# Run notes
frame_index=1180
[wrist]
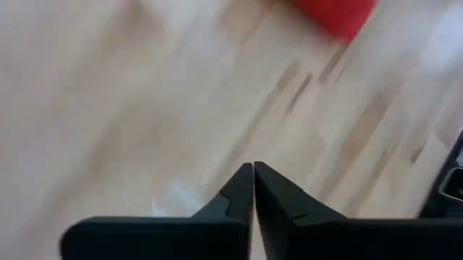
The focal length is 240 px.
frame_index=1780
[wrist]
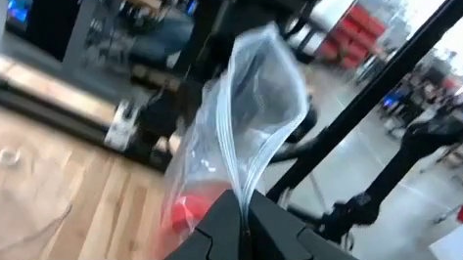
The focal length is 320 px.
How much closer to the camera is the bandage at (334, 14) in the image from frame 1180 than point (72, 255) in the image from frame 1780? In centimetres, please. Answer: 27.1 centimetres.
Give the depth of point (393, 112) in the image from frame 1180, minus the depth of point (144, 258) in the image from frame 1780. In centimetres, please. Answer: -28.0 centimetres.
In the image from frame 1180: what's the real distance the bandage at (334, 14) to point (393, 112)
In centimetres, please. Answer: 14.0 centimetres.
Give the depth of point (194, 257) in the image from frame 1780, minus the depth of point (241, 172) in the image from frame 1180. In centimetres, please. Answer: -3.2 centimetres.
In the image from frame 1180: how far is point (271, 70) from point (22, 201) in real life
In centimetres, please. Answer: 20.8 centimetres.
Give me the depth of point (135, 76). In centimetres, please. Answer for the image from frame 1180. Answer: 17.0 centimetres.
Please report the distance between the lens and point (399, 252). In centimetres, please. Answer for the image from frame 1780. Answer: 306.9 centimetres.
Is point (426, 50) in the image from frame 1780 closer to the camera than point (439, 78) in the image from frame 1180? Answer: No.
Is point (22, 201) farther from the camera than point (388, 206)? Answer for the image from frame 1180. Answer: No.
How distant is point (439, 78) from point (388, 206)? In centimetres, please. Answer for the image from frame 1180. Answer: 17.7 centimetres.
